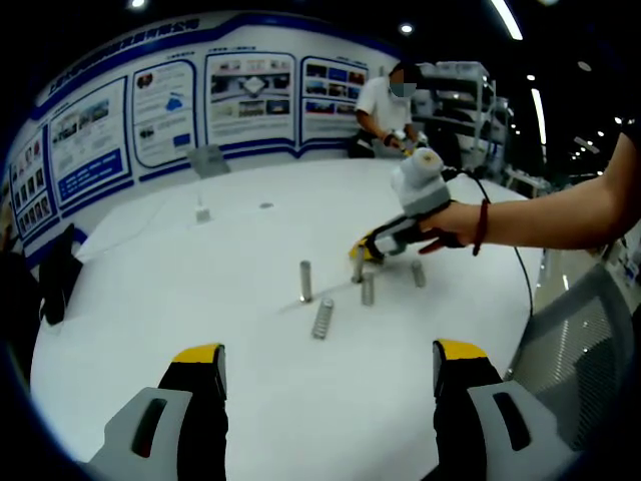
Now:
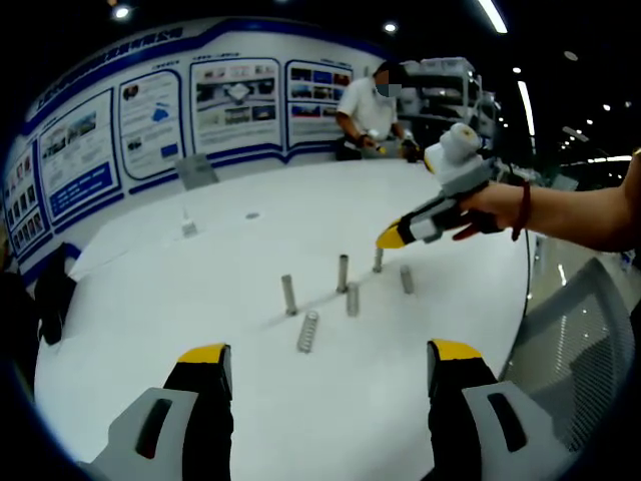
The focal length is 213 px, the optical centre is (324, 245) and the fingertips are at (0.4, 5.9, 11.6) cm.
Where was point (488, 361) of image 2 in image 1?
[493, 360]
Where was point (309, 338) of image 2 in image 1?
[324, 325]
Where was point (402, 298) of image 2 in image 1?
[414, 291]
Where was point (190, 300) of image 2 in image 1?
[202, 285]
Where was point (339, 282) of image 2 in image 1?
[354, 271]
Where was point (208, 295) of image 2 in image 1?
[221, 281]
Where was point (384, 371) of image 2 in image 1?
[394, 364]
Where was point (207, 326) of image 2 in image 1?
[219, 312]
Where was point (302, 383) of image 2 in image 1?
[316, 370]
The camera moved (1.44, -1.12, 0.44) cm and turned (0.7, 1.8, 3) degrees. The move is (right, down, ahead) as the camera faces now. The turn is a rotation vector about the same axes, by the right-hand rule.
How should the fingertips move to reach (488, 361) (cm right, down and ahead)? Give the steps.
Match in image 1: (493, 360)
Lens distortion: too large to triangulate
Depth ≈ 17.0 cm
Right of the camera ≈ 19.6 cm
Down from the camera ≈ 13.9 cm
From the fingertips = (right, down, depth) - fingertips = (19.6, 13.9, 17.0) - (0.4, 5.9, 11.6) = (19.2, 8.0, 5.4) cm
Would closing now pinch that exact spot? no
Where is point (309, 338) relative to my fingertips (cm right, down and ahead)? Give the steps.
Match in image 1: (324, 325)
Lens distortion: small
With the camera's turn undone = (324, 325) rotated by (-0.7, -1.8, -3) degrees = (322, 328)
Disparity in x = 322 - 309 = 13 px
Pixels from centre = 322 - 324 = -2 px
Depth = (focal length · move right - pixels from centre · move ahead) / disparity = (213 · 1.44 - (-2) · 0.44) / 13 = (306.72 - (-0.88)) / 13 = 307.6 / 13 = 23.7 cm
Right of the camera ≈ -1.8 cm
Down from the camera ≈ 11.1 cm
From the fingertips = (right, down, depth) - fingertips = (-1.8, 11.1, 23.7) - (0.4, 5.9, 11.6) = (-2.2, 5.2, 12.1) cm
Would closing now pinch that exact spot? no
